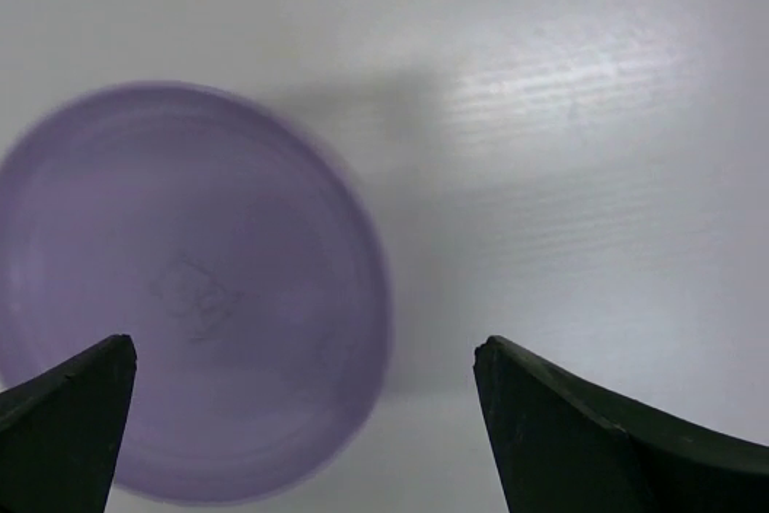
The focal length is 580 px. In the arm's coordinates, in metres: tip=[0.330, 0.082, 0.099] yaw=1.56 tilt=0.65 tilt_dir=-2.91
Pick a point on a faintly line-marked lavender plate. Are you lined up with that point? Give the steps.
Faintly line-marked lavender plate: at (165, 213)
Going straight down, the gripper lands at: (351, 255)
Gap right in the picture ≈ -0.086 m
Gap up in the picture ≈ 0.018 m
Picture right, in the arm's axes = (cos(yaw), sin(yaw)) = (cos(1.56), sin(1.56)) = (0.011, 1.000)
Picture up, in the arm's axes = (-sin(yaw), cos(yaw)) = (-1.000, 0.011)
Move = gap right × picture right + gap up × picture up = -0.086 × (0.011, 1.000) + 0.018 × (-1.000, 0.011) = (-0.019, -0.086) m
Target = tip + move = (0.330, 0.082) + (-0.019, -0.086) = (0.311, -0.004) m
Distance to move = √((-0.019)² + (-0.086)²) = 0.088 m
Lined up (within 0.02 m)? 0.088 ≥ 0.02, so no
